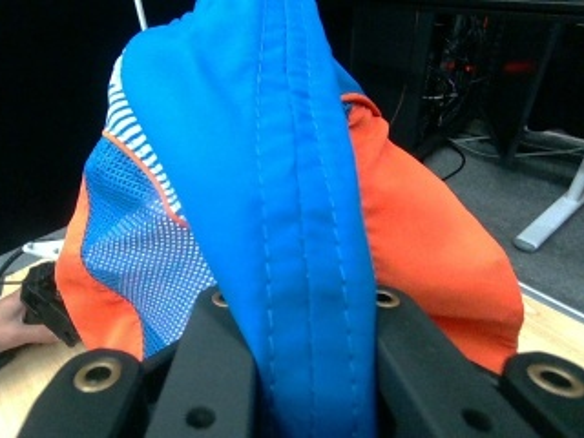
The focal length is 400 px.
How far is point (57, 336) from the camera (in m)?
0.458
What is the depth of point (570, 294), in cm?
117.4
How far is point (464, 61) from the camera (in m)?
1.792
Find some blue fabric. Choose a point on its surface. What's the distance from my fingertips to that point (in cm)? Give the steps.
Where the fingertips would meet: pixel (273, 241), depth ≈ 11.2 cm
Blue fabric: pixel (218, 101), depth ≈ 8.8 cm
Ahead = object depth - fingertip depth = 8.8 - 11.2 = -2.4 cm
Right of the fingertips ≈ -1.4 cm
Down from the fingertips ≈ -3.3 cm
Distance = √(ahead² + right² + down²) = √((-2.4)² + (-1.4)² + (-3.3)²) = 4.3 cm
